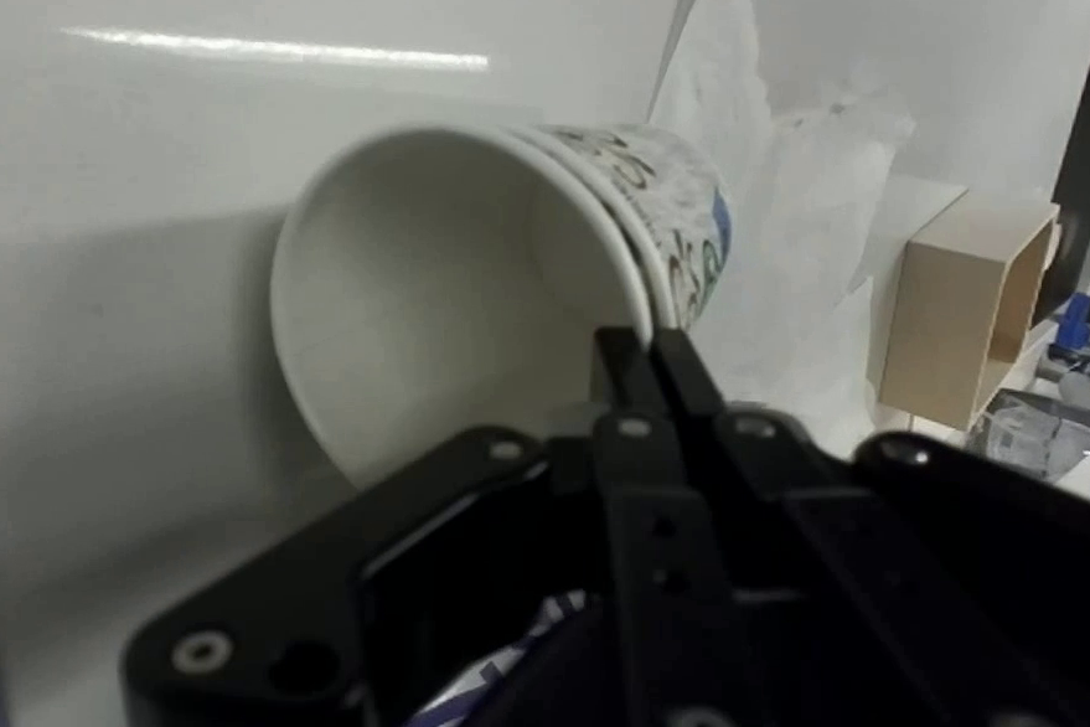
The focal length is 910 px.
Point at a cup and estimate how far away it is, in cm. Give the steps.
Location: (482, 241)
Edge pixels: (274, 338), (727, 206)
Apparent size = √((727 - 274)² + (338 - 206)²) = 472 px
Physical size ≈ 11.9 cm
Distance from the camera = focal length × physical size / apparent size = 910 × 11.9 / 472 = 22.9 cm
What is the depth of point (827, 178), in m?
0.470
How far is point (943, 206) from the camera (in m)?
0.650
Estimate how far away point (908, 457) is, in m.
0.118
